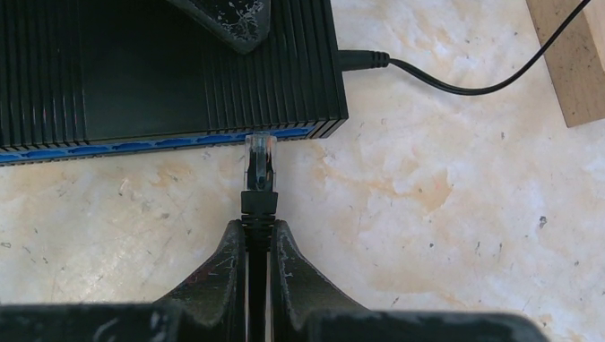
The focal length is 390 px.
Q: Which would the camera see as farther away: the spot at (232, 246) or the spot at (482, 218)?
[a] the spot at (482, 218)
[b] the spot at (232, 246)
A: [a] the spot at (482, 218)
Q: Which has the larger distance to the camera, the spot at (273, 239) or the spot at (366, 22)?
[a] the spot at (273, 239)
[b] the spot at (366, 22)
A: [b] the spot at (366, 22)
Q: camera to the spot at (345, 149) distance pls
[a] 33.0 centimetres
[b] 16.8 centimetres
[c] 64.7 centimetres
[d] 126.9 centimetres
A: [b] 16.8 centimetres
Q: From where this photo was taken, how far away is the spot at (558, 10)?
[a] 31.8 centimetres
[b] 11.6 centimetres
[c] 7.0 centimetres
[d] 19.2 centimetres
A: [d] 19.2 centimetres
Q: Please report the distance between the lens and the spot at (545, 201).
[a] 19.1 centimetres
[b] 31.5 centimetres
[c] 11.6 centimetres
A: [a] 19.1 centimetres
